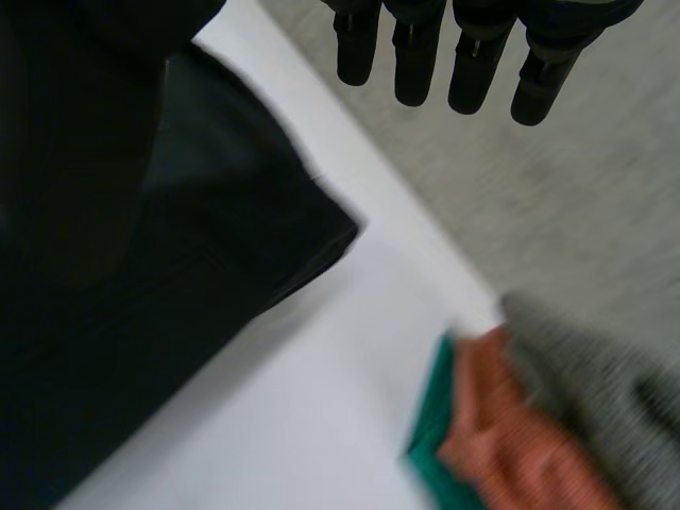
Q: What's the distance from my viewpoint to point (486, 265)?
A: Roughly 64.6 cm.
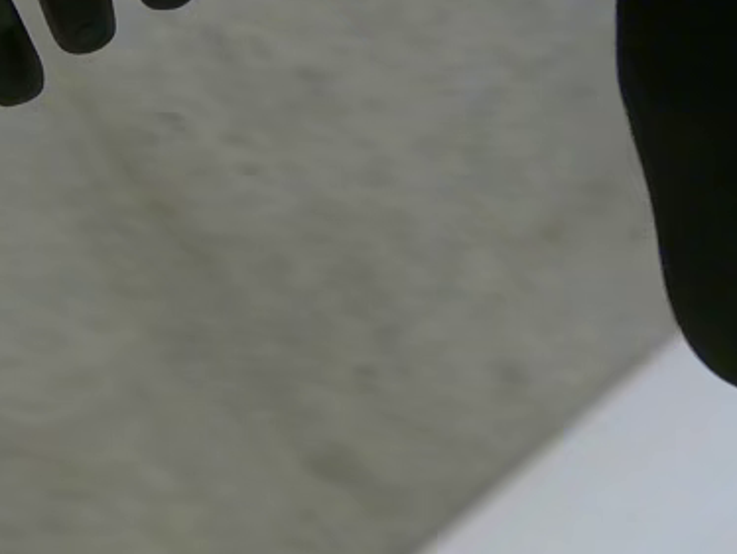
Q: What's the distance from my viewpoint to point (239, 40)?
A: Roughly 67.9 cm.
